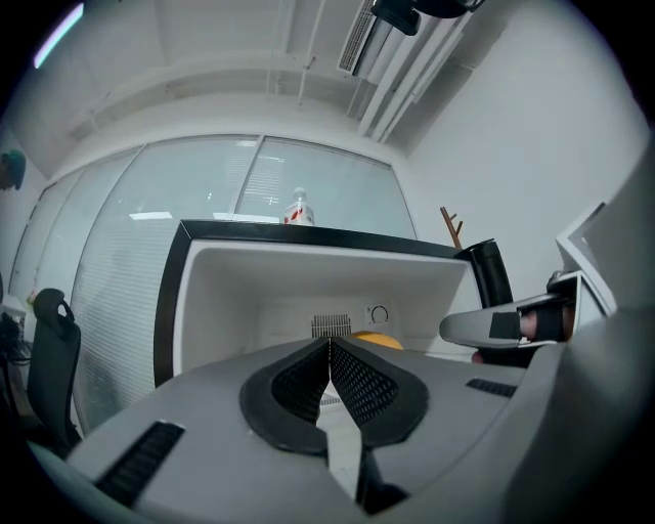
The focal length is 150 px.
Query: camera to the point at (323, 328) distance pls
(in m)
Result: 0.304 metres.
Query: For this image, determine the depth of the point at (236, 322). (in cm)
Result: 20.0 centimetres.
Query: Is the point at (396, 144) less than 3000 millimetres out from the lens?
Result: Yes.
